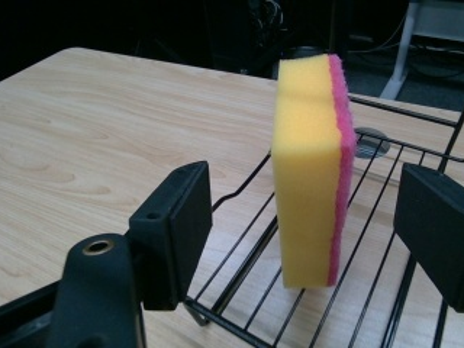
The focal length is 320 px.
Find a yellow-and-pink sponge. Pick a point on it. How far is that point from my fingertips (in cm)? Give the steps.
Where the fingertips would meet: at (302, 198), depth ≈ 11.2 cm
Yellow-and-pink sponge: at (313, 141), depth ≈ 10.9 cm
Ahead = object depth − fingertip depth = 10.9 − 11.2 = -0.3 cm
Right of the fingertips ≈ 0.4 cm
Down from the fingertips ≈ -2.0 cm
Straight-line distance = √(ahead² + right² + down²) = √((-0.3)² + 0.4² + (-2.0)²) = 2.1 cm
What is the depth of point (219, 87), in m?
0.419
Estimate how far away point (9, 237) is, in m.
0.270
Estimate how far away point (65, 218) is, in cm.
28.0
